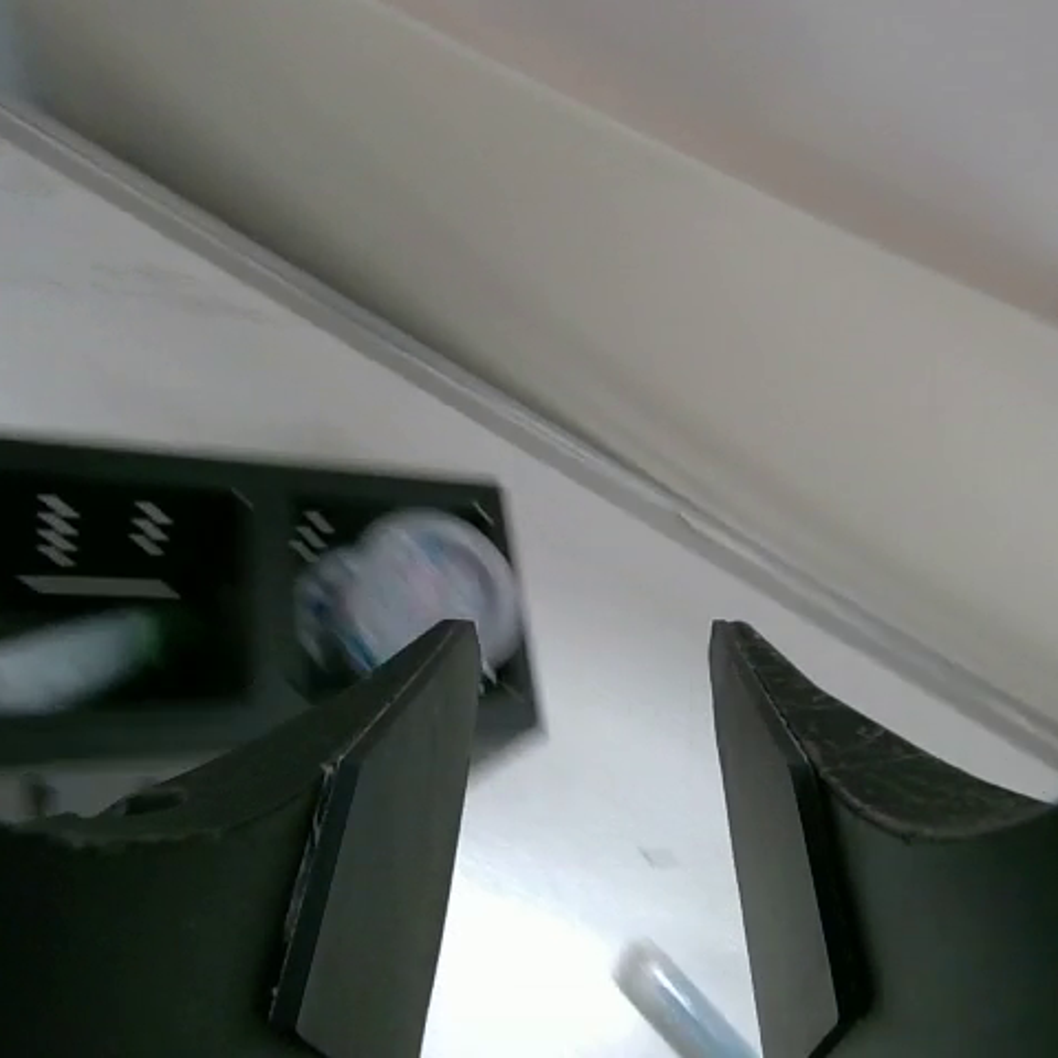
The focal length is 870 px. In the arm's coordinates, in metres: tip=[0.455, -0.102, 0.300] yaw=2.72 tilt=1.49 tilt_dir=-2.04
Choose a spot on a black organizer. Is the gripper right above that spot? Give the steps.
Black organizer: pixel (54, 534)
Where the gripper would land: (257, 914)
Error right in the image ≈ -0.107 m
Error up in the image ≈ 0.092 m
Image right, in the arm's axes = (cos(yaw), sin(yaw)) = (cos(2.72), sin(2.72)) = (-0.912, 0.409)
Image up, in the arm's axes = (-sin(yaw), cos(yaw)) = (-0.409, -0.912)
Move = error right × image right + error up × image up = -0.107 × (-0.912, 0.409) + 0.092 × (-0.409, -0.912) = (0.060, -0.128) m
Goal = tip + move = (0.455, -0.102) + (0.060, -0.128) = (0.515, -0.230) m
Distance to move = √(0.060² + (-0.128)²) = 0.141 m
Lined up (within 0.02 m)? 0.141 ≥ 0.02, so no
